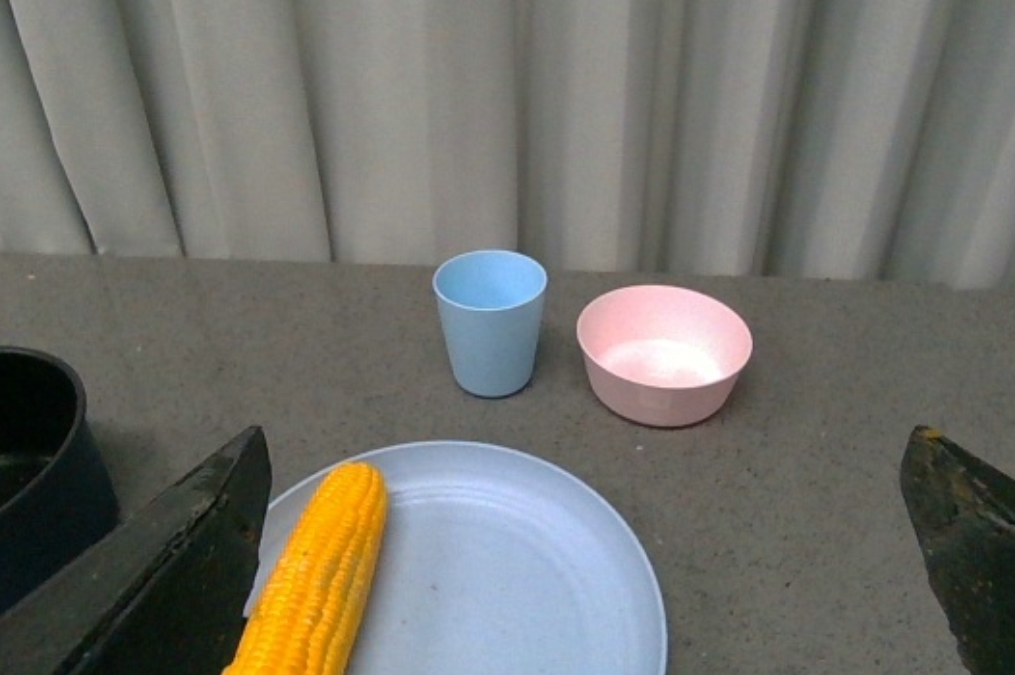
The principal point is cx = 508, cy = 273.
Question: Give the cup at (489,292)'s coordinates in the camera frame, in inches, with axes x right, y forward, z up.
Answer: (-0.6, 22.1, -0.5)

